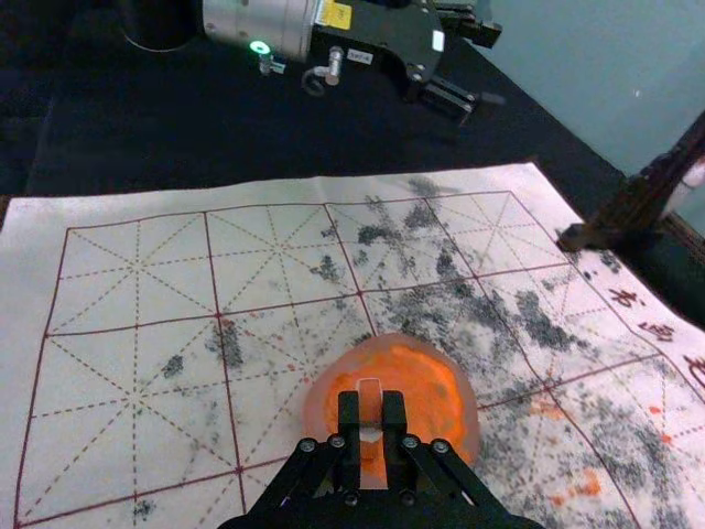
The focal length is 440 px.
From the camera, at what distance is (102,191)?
34.7 cm

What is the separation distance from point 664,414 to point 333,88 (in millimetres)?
459

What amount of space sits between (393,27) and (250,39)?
105mm

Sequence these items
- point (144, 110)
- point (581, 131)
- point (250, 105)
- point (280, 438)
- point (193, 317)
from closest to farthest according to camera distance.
point (280, 438), point (193, 317), point (144, 110), point (250, 105), point (581, 131)

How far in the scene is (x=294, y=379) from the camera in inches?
10.26

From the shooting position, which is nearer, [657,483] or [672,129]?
[657,483]

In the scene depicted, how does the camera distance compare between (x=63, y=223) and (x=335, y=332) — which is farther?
(x=63, y=223)

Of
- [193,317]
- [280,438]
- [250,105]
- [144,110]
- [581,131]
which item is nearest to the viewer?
[280,438]

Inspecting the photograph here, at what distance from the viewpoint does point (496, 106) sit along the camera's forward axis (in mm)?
317

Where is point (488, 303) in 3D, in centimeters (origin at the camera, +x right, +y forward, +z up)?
(10.5, 32.8, -3.0)

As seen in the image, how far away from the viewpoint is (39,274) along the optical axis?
284 mm

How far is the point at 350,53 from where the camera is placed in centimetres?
31.6

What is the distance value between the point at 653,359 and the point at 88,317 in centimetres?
38.0

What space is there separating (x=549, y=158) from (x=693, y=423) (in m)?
0.312

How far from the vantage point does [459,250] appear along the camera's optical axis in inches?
14.32

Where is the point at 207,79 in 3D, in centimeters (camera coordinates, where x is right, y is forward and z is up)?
(-16.3, 49.6, 21.3)

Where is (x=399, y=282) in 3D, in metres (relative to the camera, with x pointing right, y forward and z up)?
(0.037, 0.329, -0.014)

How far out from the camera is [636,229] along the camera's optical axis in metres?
0.368

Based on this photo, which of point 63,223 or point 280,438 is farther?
point 63,223

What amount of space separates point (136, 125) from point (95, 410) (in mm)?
292

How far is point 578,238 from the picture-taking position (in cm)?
37.3

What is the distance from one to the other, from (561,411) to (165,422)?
0.235 metres

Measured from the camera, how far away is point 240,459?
0.227 m
